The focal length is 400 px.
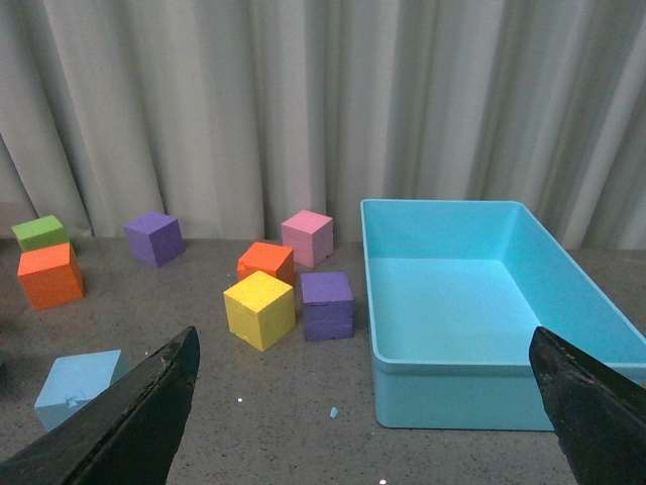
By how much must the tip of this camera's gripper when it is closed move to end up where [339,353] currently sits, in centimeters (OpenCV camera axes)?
(1.1, 10.1, 36.9)

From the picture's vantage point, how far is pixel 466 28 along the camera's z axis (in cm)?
56.0

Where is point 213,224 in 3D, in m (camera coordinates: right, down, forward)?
(-0.193, -0.039, 0.705)

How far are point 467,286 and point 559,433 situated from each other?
20.37 inches

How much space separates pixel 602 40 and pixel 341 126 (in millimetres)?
388

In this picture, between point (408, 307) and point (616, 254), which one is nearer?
point (408, 307)

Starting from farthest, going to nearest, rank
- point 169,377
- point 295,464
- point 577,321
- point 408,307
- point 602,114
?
point 602,114, point 408,307, point 577,321, point 295,464, point 169,377

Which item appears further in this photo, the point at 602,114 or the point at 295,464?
the point at 602,114

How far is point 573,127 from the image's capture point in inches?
24.58

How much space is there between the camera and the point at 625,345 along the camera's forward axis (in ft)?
1.189

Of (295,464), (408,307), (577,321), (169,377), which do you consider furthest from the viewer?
(408,307)

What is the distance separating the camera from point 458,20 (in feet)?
1.851

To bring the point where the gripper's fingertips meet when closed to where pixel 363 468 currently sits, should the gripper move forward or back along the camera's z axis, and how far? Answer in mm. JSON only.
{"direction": "forward", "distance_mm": 250}

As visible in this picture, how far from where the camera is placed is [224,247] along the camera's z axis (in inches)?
27.05

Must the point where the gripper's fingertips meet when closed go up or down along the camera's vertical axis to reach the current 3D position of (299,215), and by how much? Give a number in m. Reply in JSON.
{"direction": "up", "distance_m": 0.074}

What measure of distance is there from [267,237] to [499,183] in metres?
0.421

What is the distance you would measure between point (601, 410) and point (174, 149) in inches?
26.35

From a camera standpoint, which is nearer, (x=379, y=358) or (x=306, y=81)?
(x=379, y=358)

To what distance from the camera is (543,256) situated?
0.514 metres

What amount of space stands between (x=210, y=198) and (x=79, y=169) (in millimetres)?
223

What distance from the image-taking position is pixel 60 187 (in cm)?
66.3

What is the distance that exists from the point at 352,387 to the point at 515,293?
290 millimetres

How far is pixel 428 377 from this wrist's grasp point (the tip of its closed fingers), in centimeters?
25.8

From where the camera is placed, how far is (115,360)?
15.06 inches

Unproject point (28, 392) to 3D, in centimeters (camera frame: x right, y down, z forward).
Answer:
(-31.6, 15.5, 42.6)

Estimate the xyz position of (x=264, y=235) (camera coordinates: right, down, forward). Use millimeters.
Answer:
(-107, -21, 735)

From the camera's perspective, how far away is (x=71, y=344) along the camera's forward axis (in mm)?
489
